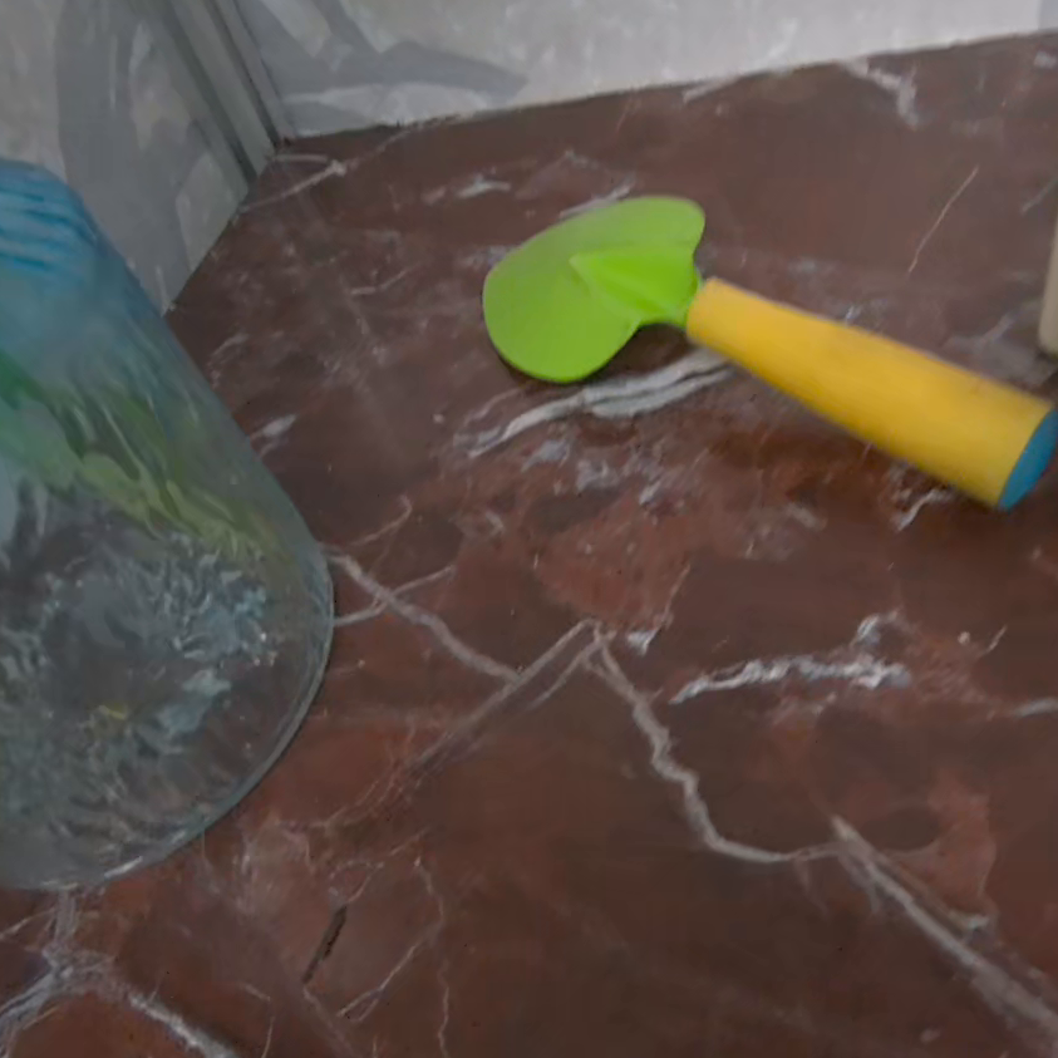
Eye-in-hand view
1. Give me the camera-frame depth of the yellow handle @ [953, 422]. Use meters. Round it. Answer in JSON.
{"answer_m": 0.20}
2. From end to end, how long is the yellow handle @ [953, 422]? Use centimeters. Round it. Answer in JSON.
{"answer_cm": 10}
